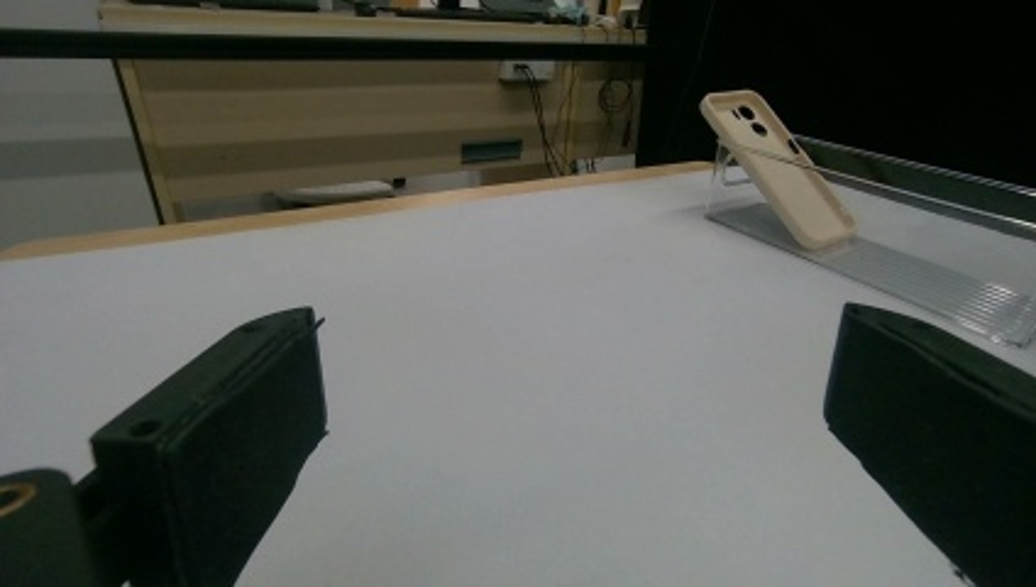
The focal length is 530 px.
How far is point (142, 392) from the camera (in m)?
0.25
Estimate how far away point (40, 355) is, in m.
0.27
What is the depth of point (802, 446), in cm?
23.7
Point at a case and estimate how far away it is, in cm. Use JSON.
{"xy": [783, 172], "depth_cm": 46.4}
